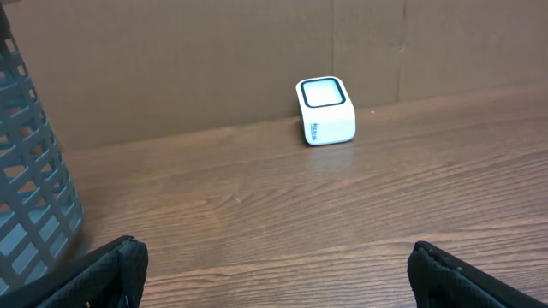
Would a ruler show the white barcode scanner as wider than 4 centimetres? Yes
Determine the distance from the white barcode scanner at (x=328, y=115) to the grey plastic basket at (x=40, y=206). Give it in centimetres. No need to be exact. 39 centimetres
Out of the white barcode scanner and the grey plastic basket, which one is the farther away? The white barcode scanner
